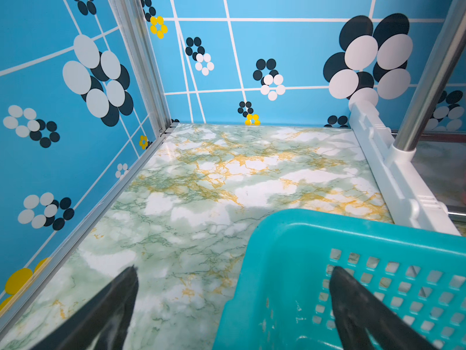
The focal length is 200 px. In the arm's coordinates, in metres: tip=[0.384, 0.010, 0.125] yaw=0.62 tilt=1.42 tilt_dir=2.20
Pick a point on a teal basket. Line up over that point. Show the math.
Teal basket: at (434, 274)
Spot straight below the gripper: (230, 290)
Gap right in the image ≈ 0.122 m
Gap up in the image ≈ 0.012 m
Image right, in the arm's axes = (cos(yaw), sin(yaw)) = (cos(0.62), sin(0.62)) = (0.814, 0.581)
Image up, in the arm's axes = (-sin(yaw), cos(yaw)) = (-0.581, 0.814)
Move = gap right · image right + gap up · image up = 0.122 · (0.814, 0.581) + 0.012 · (-0.581, 0.814) = (0.092, 0.081) m
New position = tip + move = (0.384, 0.010) + (0.092, 0.081) = (0.476, 0.091) m
Distance to move = √(0.092² + 0.081²) = 0.123 m
Lined up before moving (within 0.02 m)? 0.123 ≥ 0.02, so no
